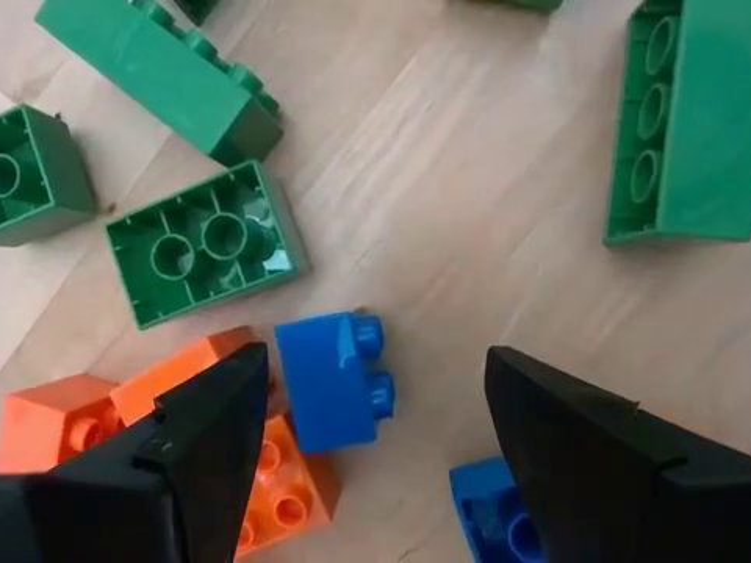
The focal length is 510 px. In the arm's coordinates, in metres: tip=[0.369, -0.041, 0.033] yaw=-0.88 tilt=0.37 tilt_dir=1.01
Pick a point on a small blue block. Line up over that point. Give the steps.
Small blue block: at (332, 382)
Going straight down, the gripper lands at: (378, 358)
Gap right in the image ≈ -0.012 m
Gap up in the image ≈ -0.005 m
Image right, in the arm's axes = (cos(yaw), sin(yaw)) = (cos(-0.88), sin(-0.88)) = (0.637, -0.771)
Image up, in the arm's axes = (-sin(yaw), cos(yaw)) = (0.771, 0.637)
Move = gap right × image right + gap up × image up = -0.012 × (0.637, -0.771) + (-0.005) × (0.771, 0.637) = (-0.011, 0.006) m
New position = tip + move = (0.369, -0.041) + (-0.011, 0.006) = (0.358, -0.035) m
Distance to move = √((-0.011)² + 0.006²) = 0.013 m
Already lined up (within 0.02 m)? 0.013 < 0.02, so yes
